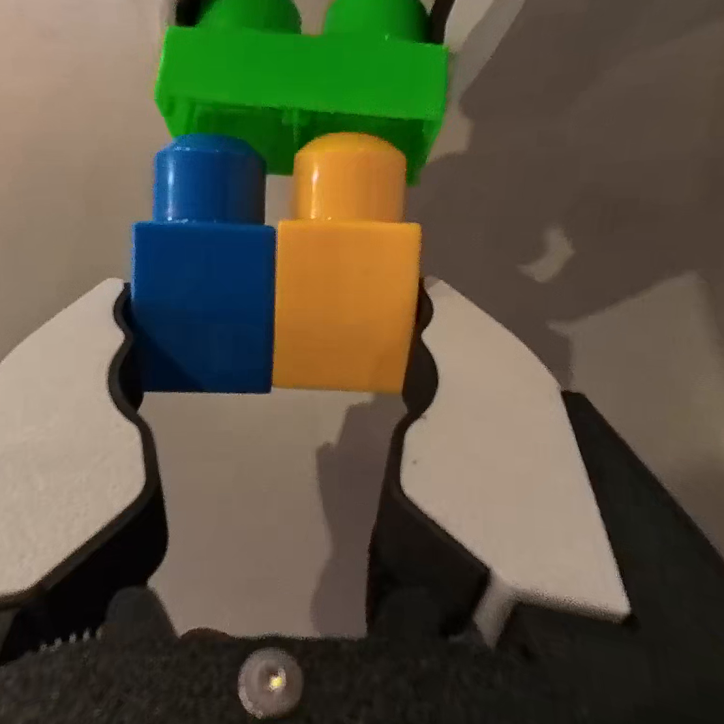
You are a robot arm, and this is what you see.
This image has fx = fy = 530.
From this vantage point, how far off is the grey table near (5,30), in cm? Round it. roughly 30 centimeters
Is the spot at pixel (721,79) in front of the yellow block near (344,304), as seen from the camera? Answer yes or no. no
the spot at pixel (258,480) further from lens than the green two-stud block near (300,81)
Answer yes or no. yes
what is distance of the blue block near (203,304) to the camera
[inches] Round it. roughly 4 inches
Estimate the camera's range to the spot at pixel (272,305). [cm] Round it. roughly 11 centimeters
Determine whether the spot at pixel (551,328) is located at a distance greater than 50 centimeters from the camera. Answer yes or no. no
